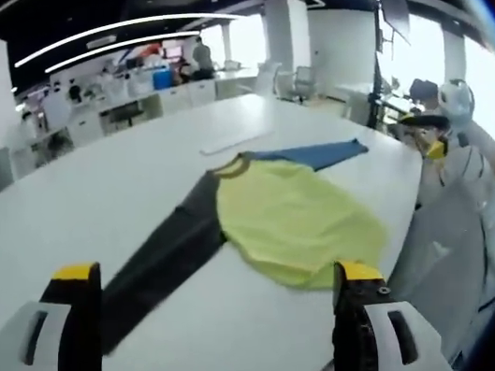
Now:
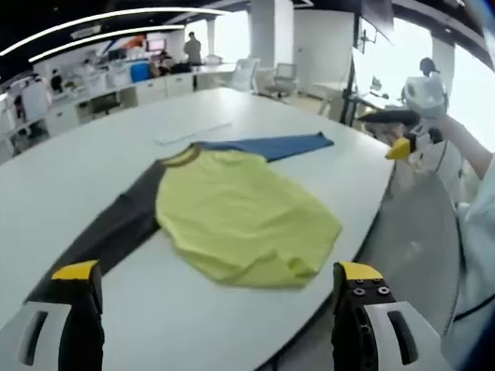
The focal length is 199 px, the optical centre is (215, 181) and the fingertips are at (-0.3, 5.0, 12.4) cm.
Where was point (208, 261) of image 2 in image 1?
[280, 269]
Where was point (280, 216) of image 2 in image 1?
[338, 223]
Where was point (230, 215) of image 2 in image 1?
[294, 224]
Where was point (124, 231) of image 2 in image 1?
[191, 244]
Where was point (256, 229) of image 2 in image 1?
[320, 237]
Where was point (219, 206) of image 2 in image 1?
[282, 216]
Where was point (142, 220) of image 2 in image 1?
[208, 232]
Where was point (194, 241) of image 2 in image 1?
[264, 251]
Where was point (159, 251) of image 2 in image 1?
[229, 262]
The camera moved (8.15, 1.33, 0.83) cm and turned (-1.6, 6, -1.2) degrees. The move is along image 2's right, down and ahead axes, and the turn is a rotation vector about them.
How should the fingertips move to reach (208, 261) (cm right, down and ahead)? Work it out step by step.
Same point in image 1: (280, 269)
Lens distortion: too large to triangulate
Estimated depth ≈ 27.6 cm
Right of the camera ≈ -1.1 cm
Down from the camera ≈ 11.8 cm
Offset = (right, down, depth) − fingertips = (-1.1, 11.8, 27.6) − (-0.3, 5.0, 12.4) = (-0.8, 6.8, 15.2) cm
If I closed now, would that point be between the fingertips? no
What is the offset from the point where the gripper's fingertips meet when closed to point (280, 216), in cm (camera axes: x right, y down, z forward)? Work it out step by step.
Same point in image 1: (338, 223)
Lens distortion: too large to triangulate
Estimated depth ≈ 34.5 cm
Right of the camera ≈ 11.7 cm
Down from the camera ≈ 6.4 cm
Offset = (right, down, depth) − fingertips = (11.7, 6.4, 34.5) − (-0.3, 5.0, 12.4) = (12.0, 1.4, 22.1) cm
If I closed now, would that point be between the fingertips? no
